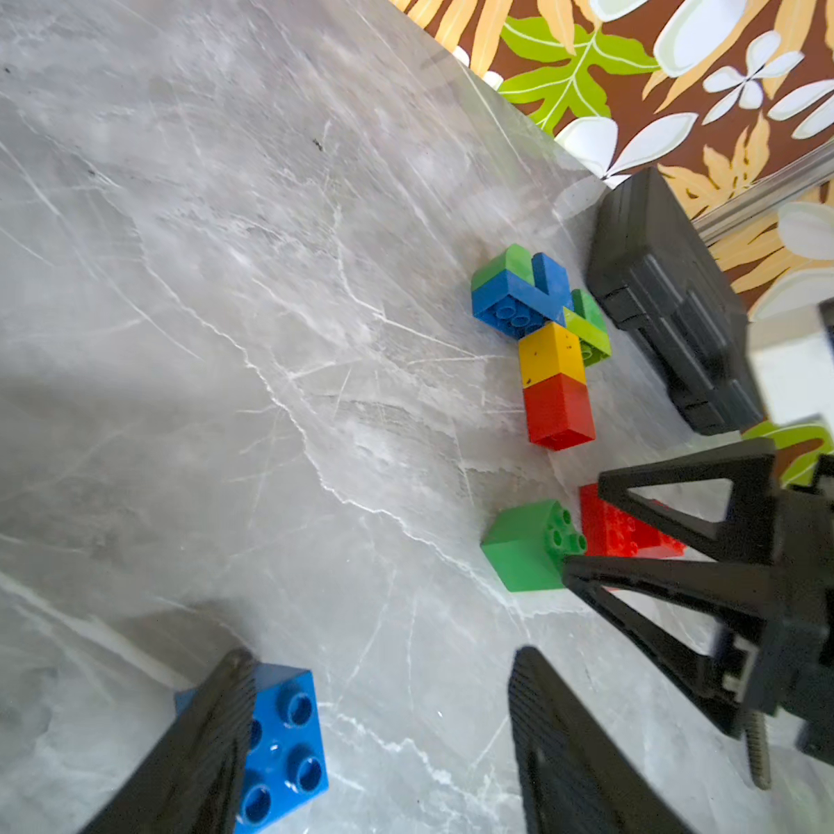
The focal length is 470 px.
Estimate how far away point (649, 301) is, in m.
0.441
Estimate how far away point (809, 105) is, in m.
0.572
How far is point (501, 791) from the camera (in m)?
0.224
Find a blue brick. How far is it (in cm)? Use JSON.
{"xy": [285, 759], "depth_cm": 13.4}
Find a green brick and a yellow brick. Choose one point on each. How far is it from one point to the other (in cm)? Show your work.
Green brick: pixel (531, 540), depth ≈ 24.2 cm
Yellow brick: pixel (549, 349), depth ≈ 32.9 cm
Difference across the image ≈ 11.1 cm
Depth difference = 32.9 - 24.2 = 8.7 cm
Total distance = √(difference across the image² + depth difference²) = √(11.1² + 8.7²) = 14.1 cm
